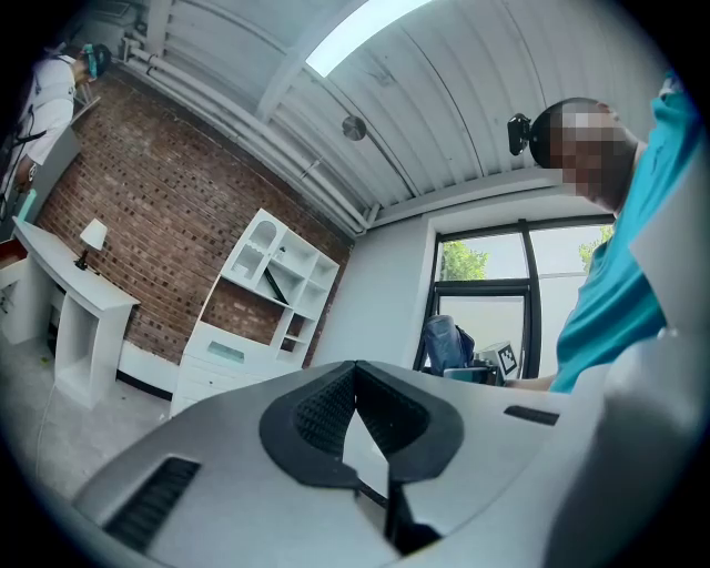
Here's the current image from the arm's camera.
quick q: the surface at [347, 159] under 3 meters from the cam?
yes

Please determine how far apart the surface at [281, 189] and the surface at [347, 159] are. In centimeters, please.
80.1

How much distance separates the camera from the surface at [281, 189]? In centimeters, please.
165.4

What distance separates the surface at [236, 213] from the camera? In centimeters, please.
136.2

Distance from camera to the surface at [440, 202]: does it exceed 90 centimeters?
yes

